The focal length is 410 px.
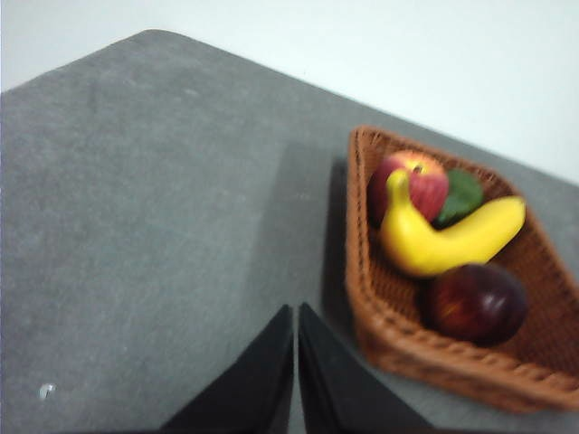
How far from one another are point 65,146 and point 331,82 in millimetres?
462

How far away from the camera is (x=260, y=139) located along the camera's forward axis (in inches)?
18.86

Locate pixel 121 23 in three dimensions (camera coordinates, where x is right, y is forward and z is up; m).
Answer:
(-0.280, 0.661, 0.310)

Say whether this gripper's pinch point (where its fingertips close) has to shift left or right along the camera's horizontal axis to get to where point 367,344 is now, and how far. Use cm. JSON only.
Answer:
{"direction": "right", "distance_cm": 4.5}

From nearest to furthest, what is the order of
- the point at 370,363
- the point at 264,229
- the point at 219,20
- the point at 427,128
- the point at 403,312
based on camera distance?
the point at 370,363 < the point at 403,312 < the point at 264,229 < the point at 219,20 < the point at 427,128

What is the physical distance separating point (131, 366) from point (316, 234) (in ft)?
0.63

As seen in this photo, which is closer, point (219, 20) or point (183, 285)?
point (183, 285)

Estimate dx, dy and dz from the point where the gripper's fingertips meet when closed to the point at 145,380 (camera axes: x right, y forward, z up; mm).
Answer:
(-81, 95, -57)

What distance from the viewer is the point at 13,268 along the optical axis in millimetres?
242

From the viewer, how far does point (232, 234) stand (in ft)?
1.08

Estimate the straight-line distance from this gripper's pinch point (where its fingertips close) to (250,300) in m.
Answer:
0.17

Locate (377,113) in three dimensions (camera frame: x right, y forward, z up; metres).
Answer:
(0.138, 0.698, 0.177)

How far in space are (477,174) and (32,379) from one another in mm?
437

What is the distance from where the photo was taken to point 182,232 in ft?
1.03

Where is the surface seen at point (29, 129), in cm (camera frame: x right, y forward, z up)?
(-22.5, 34.7, 7.4)

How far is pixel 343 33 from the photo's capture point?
0.65 meters

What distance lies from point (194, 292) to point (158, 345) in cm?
4.5

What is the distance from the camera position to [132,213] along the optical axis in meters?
0.31

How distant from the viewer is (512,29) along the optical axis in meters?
0.62

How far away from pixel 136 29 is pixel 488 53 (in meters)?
0.56

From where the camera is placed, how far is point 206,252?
305 mm

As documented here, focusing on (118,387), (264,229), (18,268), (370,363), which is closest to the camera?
(118,387)

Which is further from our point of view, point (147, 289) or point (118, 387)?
point (147, 289)

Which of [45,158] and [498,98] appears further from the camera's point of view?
[498,98]

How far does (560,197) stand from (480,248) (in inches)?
16.88

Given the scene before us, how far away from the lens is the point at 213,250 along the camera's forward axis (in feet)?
1.01

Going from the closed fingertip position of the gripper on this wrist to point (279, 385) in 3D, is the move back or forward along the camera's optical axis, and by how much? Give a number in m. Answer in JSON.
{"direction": "back", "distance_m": 0.033}
